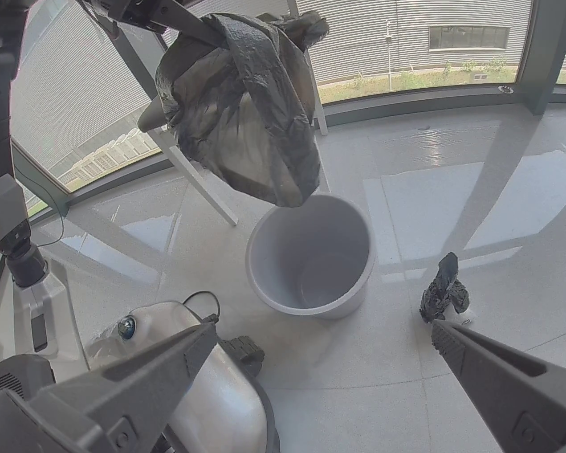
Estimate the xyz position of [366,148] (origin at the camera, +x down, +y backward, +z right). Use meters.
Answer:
(-0.284, -0.767, 0.299)

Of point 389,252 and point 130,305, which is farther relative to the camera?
point 130,305

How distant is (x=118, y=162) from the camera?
120.9cm

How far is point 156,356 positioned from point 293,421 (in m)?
0.556

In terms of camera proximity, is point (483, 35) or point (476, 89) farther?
point (476, 89)

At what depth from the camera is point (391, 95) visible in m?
0.789

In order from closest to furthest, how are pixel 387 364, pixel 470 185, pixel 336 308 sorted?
pixel 336 308 → pixel 387 364 → pixel 470 185

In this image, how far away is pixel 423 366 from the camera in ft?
1.318

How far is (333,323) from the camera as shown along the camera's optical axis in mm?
529

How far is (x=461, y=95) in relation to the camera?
666mm

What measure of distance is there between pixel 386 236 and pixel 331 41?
710mm

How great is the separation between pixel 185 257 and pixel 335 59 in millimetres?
907

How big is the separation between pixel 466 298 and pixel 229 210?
0.675m

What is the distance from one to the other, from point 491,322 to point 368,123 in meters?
0.800

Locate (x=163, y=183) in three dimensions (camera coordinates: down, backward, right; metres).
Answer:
(-0.200, -1.076, -0.593)

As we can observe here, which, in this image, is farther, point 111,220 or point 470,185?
point 111,220

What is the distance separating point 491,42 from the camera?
500 mm

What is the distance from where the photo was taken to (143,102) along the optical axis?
2.902 feet

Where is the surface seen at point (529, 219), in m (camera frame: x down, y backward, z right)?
(-0.007, -0.427, 0.694)

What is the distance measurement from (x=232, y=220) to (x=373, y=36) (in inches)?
32.34

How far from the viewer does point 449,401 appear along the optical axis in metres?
0.341

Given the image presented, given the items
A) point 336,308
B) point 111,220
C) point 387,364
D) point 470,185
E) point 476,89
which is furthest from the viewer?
point 111,220

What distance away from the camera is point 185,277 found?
75.1 cm
